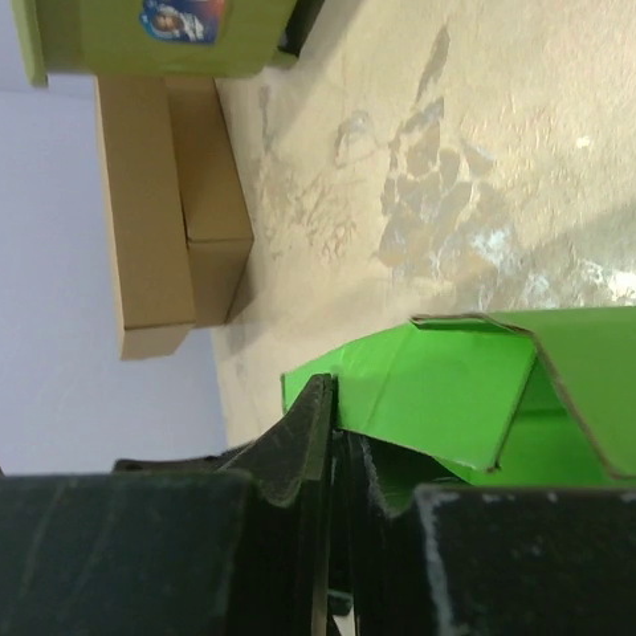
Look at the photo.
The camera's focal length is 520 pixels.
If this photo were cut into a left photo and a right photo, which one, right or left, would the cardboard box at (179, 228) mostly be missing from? Right.
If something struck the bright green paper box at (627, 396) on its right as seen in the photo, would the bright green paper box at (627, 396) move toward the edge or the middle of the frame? The middle.
